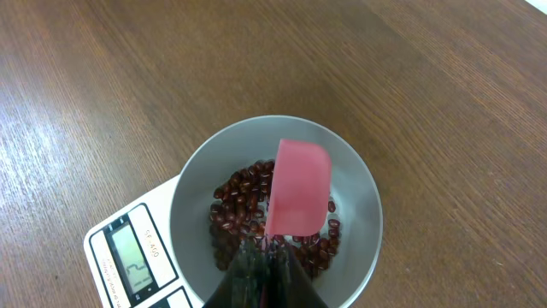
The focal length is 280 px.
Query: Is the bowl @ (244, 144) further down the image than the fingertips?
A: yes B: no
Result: B: no
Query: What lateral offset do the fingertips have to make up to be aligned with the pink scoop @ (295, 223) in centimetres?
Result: 0.9 cm right
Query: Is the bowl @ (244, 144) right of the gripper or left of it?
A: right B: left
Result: B: left
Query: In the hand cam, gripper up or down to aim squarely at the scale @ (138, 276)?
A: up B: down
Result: B: down
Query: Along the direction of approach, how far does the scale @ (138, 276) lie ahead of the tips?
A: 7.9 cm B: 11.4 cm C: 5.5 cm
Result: A: 7.9 cm
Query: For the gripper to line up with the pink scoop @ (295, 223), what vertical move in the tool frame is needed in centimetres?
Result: 0.6 cm up
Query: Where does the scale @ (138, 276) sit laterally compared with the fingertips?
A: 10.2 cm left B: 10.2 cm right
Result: A: 10.2 cm left
